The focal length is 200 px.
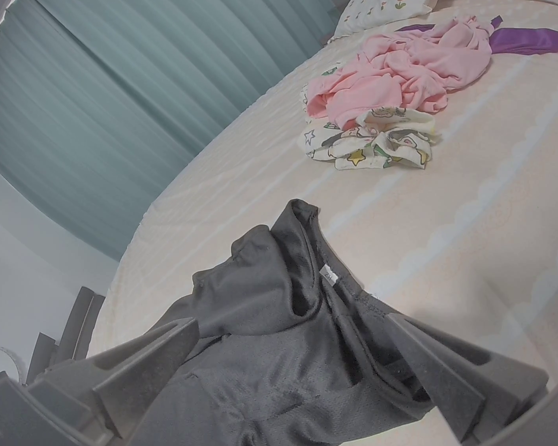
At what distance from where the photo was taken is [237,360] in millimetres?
159

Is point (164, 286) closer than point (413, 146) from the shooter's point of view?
No

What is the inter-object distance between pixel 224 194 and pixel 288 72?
4.282 ft

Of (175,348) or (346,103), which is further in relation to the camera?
(346,103)

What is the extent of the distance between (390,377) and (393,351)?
17 millimetres

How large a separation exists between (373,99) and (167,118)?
5.120 ft

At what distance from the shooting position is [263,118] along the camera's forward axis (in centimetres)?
65.5

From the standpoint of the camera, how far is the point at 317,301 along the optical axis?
0.488 ft

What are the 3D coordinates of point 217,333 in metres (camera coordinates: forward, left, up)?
(0.188, 0.062, -0.111)

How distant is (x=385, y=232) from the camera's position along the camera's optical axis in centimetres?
15.8

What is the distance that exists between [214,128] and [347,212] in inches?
59.18

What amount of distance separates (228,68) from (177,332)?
1.575 metres

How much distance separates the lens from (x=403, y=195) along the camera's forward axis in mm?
164

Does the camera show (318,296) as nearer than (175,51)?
Yes

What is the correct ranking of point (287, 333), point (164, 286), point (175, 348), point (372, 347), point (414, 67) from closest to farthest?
point (175, 348) < point (372, 347) < point (287, 333) < point (414, 67) < point (164, 286)

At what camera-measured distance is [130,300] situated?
1.602 feet

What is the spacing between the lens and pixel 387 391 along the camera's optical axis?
0.289 ft

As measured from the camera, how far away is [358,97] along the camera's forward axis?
8.51 inches

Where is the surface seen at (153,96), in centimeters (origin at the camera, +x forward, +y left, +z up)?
(117.2, 89.4, 88.5)

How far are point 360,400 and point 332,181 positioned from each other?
0.700ft

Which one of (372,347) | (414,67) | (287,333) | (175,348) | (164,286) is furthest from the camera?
(164,286)

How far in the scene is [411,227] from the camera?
145 mm

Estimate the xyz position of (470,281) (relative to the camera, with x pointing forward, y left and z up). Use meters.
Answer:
(0.096, -0.121, -0.038)
